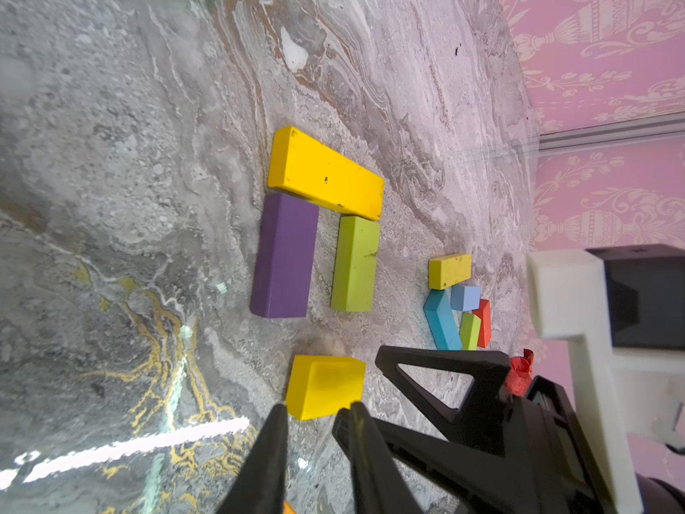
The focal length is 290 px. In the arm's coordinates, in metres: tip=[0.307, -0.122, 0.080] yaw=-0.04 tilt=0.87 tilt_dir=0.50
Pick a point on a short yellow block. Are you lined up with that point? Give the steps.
Short yellow block: pixel (326, 381)
Spot straight below the gripper: (219, 354)
Error right in the image ≈ 0.059 m
Error up in the image ≈ -0.028 m
Image right, in the arm's axes = (cos(yaw), sin(yaw)) = (cos(-0.04), sin(-0.04)) = (0.999, -0.040)
Image up, in the arm's axes = (-sin(yaw), cos(yaw)) = (0.040, 0.999)
Move = error right × image right + error up × image up = 0.059 × (0.999, -0.040) + (-0.028) × (0.040, 0.999) = (0.058, -0.030) m
Target = tip + move = (0.307, -0.122) + (0.058, -0.030) = (0.365, -0.152) m
Distance to move = √(0.058² + (-0.030)²) = 0.065 m
Lined up (within 0.02 m)? 0.065 ≥ 0.02, so no
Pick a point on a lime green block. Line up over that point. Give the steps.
Lime green block: pixel (358, 243)
Spot straight below the gripper: (219, 354)
Error right in the image ≈ 0.091 m
Error up in the image ≈ 0.050 m
Image right, in the arm's axes = (cos(yaw), sin(yaw)) = (cos(-0.04), sin(-0.04)) = (0.999, -0.040)
Image up, in the arm's axes = (-sin(yaw), cos(yaw)) = (0.040, 0.999)
Move = error right × image right + error up × image up = 0.091 × (0.999, -0.040) + 0.050 × (0.040, 0.999) = (0.093, 0.046) m
Target = tip + move = (0.307, -0.122) + (0.093, 0.046) = (0.400, -0.076) m
Distance to move = √(0.093² + 0.046²) = 0.104 m
Already lined up (within 0.02 m)? 0.104 ≥ 0.02, so no
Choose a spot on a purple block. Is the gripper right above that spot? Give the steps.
Purple block: pixel (284, 266)
Spot straight below the gripper: (219, 354)
Error right in the image ≈ 0.029 m
Error up in the image ≈ 0.040 m
Image right, in the arm's axes = (cos(yaw), sin(yaw)) = (cos(-0.04), sin(-0.04)) = (0.999, -0.040)
Image up, in the arm's axes = (-sin(yaw), cos(yaw)) = (0.040, 0.999)
Move = error right × image right + error up × image up = 0.029 × (0.999, -0.040) + 0.040 × (0.040, 0.999) = (0.031, 0.039) m
Target = tip + move = (0.307, -0.122) + (0.031, 0.039) = (0.338, -0.083) m
Distance to move = √(0.031² + 0.039²) = 0.050 m
Lined up (within 0.02 m)? 0.050 ≥ 0.02, so no
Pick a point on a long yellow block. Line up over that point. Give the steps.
Long yellow block: pixel (309, 170)
Spot straight below the gripper: (219, 354)
Error right in the image ≈ 0.047 m
Error up in the image ≈ 0.089 m
Image right, in the arm's axes = (cos(yaw), sin(yaw)) = (cos(-0.04), sin(-0.04)) = (0.999, -0.040)
Image up, in the arm's axes = (-sin(yaw), cos(yaw)) = (0.040, 0.999)
Move = error right × image right + error up × image up = 0.047 × (0.999, -0.040) + 0.089 × (0.040, 0.999) = (0.051, 0.087) m
Target = tip + move = (0.307, -0.122) + (0.051, 0.087) = (0.358, -0.035) m
Distance to move = √(0.051² + 0.087²) = 0.101 m
Already lined up (within 0.02 m)? 0.101 ≥ 0.02, so no
